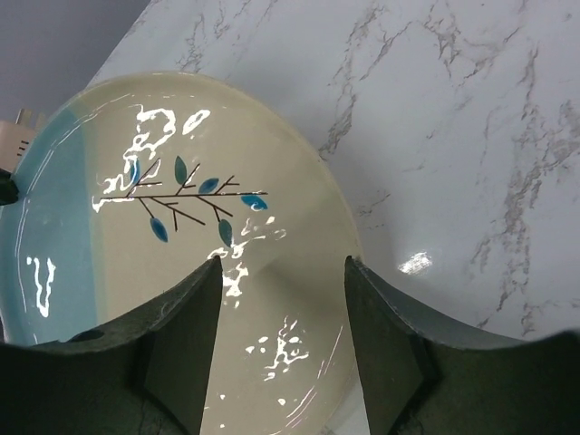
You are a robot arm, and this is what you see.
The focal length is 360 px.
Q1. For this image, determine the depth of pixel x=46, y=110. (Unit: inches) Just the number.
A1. 16.7

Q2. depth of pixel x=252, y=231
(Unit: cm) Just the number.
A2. 16.8

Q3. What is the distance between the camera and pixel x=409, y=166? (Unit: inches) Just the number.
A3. 6.8

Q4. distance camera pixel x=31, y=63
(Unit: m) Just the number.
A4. 0.381

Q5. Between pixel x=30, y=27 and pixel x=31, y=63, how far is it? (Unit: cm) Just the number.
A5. 4.0

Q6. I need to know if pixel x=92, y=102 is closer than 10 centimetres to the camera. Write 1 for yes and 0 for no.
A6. 0

